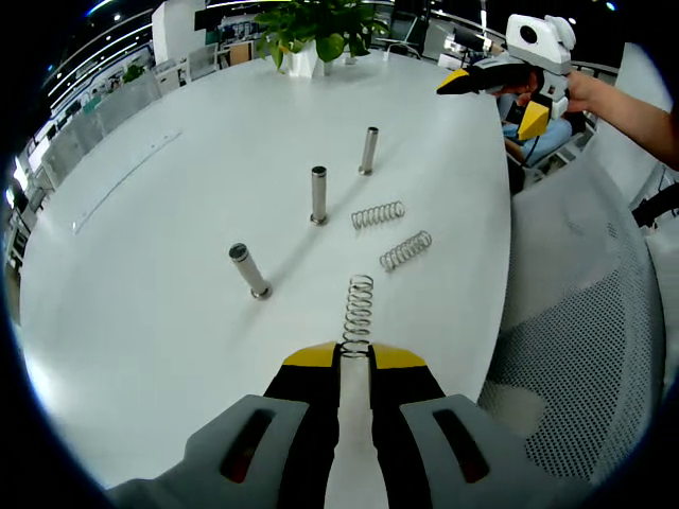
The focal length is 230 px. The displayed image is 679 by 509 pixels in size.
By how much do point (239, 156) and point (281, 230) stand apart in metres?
0.151

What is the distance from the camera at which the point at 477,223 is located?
238 mm

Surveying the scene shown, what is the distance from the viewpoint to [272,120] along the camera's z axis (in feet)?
1.068

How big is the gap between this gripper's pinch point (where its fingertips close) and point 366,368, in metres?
0.038

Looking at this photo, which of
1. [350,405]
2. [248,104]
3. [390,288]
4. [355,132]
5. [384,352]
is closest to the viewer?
[384,352]

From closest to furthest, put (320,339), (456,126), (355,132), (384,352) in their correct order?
(384,352) → (320,339) → (355,132) → (456,126)

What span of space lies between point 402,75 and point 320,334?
92.1cm

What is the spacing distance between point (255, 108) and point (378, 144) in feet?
0.887

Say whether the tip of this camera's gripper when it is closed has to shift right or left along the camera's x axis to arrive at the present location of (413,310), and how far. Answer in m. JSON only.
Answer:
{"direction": "right", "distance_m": 0.047}

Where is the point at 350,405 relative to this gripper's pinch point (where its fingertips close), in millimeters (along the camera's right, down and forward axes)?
(-3, 48, 11)

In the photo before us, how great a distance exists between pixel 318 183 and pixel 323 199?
0.020 meters

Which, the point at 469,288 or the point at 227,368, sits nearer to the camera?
the point at 227,368

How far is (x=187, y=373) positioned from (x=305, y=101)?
483 millimetres

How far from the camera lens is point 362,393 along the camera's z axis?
132 mm

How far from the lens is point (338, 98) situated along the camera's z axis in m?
0.410

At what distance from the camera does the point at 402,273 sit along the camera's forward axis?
0.190m

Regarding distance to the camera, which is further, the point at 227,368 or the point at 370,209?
the point at 370,209

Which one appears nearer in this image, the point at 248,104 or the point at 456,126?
the point at 248,104

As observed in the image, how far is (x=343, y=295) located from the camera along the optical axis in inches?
6.79

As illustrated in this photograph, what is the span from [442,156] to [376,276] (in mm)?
246

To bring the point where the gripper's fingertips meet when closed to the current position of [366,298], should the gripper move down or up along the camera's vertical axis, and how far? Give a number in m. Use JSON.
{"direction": "up", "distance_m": 0.020}

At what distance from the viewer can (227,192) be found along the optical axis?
0.221 metres

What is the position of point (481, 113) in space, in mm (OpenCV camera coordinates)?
(426, -441, 543)

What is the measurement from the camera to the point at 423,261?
0.652 feet

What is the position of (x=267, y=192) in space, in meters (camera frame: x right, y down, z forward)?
(-0.088, -0.061, 0.225)

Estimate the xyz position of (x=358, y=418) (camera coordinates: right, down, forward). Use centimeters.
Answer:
(0.6, 11.5, 12.2)

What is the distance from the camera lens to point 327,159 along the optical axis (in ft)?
0.878
